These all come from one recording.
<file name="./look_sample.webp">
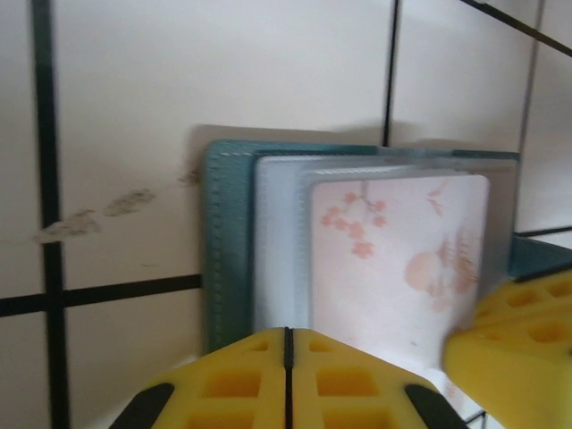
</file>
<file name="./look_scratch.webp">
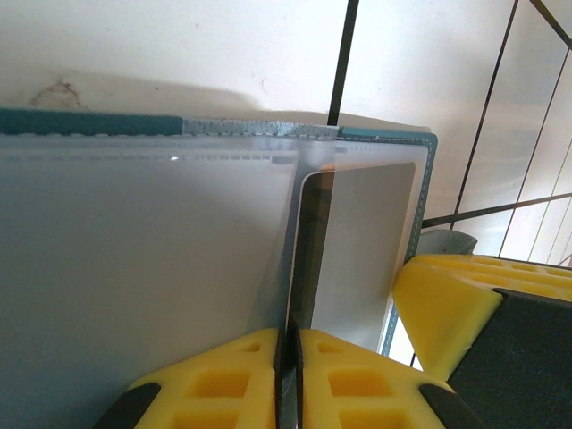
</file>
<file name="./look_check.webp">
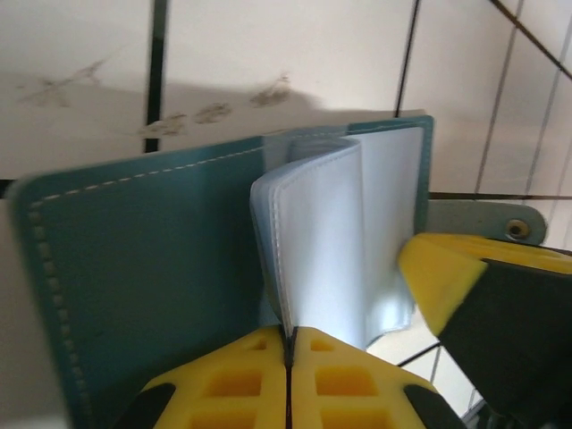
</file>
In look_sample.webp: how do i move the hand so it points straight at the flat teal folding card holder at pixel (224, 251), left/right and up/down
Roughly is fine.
left by 0.02 m, up by 0.02 m

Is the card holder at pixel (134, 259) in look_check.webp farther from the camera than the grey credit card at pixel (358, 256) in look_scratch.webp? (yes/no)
no

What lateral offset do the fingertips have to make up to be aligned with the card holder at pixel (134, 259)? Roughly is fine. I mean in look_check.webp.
left by 0.04 m

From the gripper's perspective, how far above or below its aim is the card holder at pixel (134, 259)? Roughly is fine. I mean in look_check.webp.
up by 0.03 m

